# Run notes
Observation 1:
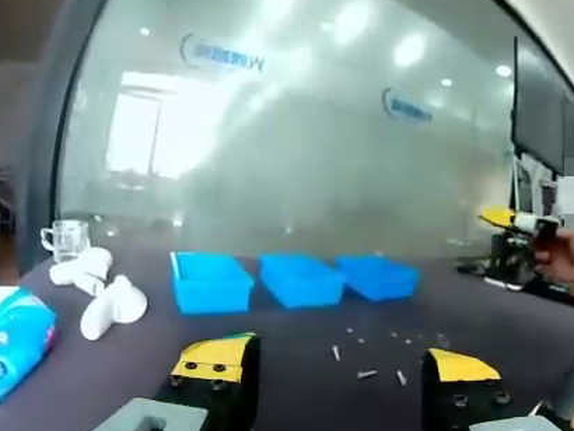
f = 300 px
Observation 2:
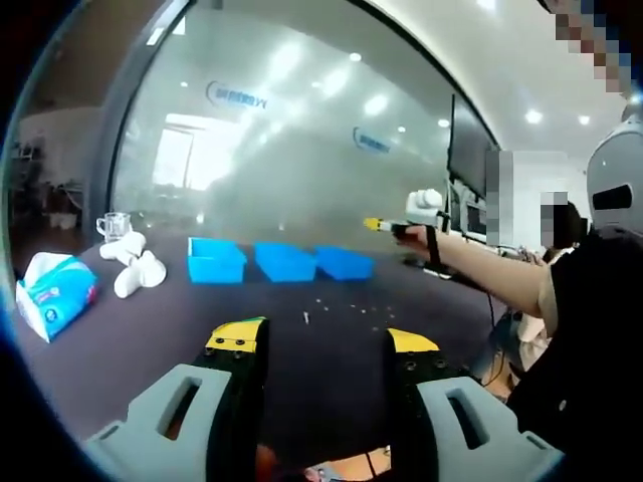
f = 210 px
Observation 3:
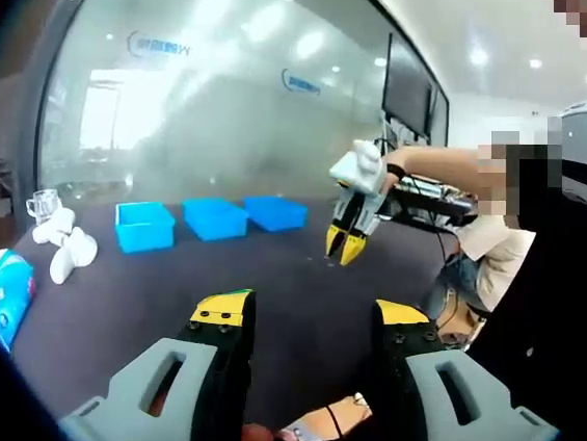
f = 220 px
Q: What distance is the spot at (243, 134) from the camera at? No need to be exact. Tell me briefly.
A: I'd estimate 780 mm.
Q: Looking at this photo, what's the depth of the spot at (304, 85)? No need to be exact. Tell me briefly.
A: It's about 879 mm away.
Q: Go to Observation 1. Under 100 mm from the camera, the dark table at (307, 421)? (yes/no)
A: No.
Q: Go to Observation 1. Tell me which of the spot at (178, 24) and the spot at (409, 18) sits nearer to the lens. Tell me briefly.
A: Closer: the spot at (178, 24)
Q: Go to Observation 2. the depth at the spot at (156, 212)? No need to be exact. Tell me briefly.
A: Somewhere near 543 mm.
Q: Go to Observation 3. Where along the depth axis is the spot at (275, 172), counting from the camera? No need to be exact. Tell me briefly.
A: Around 931 mm.
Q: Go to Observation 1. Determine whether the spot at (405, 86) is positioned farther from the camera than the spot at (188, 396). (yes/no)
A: Yes.
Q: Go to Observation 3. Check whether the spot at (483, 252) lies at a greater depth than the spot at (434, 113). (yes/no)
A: No.
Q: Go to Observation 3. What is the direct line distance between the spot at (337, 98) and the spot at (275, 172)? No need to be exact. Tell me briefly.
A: Just about 546 mm.
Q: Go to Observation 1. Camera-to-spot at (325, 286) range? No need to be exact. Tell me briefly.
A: Around 495 mm.
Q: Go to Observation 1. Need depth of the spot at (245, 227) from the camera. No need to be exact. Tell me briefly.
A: I'd estimate 800 mm.
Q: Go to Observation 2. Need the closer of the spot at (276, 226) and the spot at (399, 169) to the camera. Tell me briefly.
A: The spot at (276, 226) is closer.
